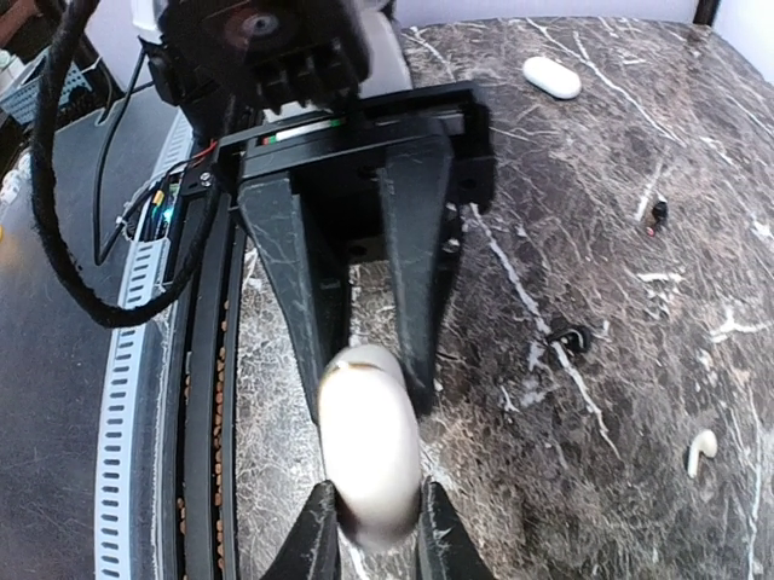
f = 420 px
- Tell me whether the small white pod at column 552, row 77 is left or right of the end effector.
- right
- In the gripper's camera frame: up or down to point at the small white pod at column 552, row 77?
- up
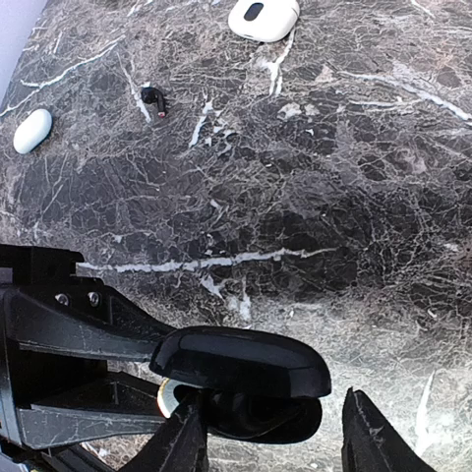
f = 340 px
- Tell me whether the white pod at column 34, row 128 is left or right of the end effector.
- left
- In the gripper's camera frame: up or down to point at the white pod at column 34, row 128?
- up
